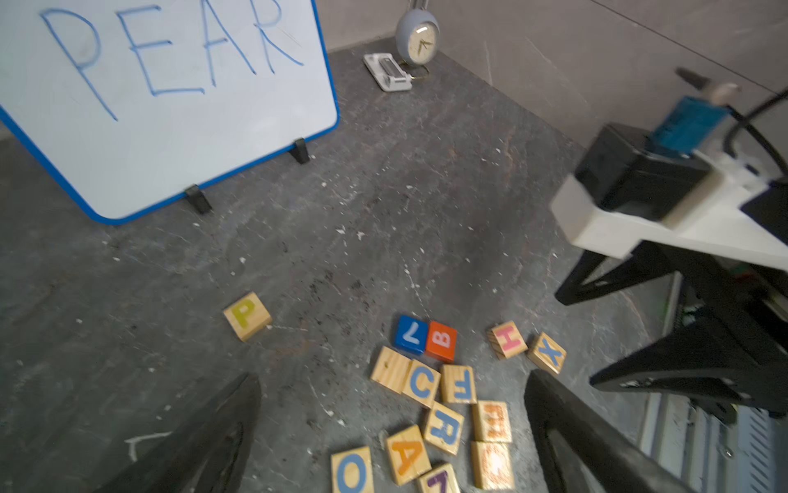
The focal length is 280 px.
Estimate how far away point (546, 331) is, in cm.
32.6
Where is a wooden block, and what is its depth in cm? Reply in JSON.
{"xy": [247, 315], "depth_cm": 25.6}
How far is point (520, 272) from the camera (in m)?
0.36
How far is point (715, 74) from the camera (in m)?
0.46
